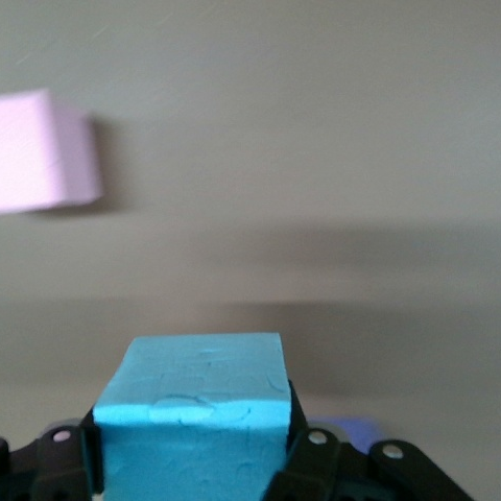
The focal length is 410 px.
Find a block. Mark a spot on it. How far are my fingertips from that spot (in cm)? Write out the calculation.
Where the fingertips would meet: pixel (204, 399), depth ≈ 16.4 cm
Block: pixel (192, 414), depth ≈ 12.0 cm
Ahead = object depth − fingertip depth = 12.0 − 16.4 = -4.4 cm
Right of the fingertips ≈ -0.1 cm
Down from the fingertips ≈ -1.1 cm
Total distance = √(ahead² + right² + down²) = √((-4.4)² + (-0.1)² + (-1.1)²) = 4.5 cm
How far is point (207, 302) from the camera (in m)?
0.300
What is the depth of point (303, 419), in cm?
12.5
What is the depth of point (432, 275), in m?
0.288
